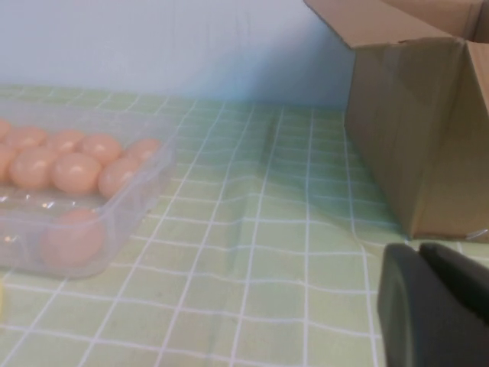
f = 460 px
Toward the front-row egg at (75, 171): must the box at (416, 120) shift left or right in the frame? left
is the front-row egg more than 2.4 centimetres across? yes
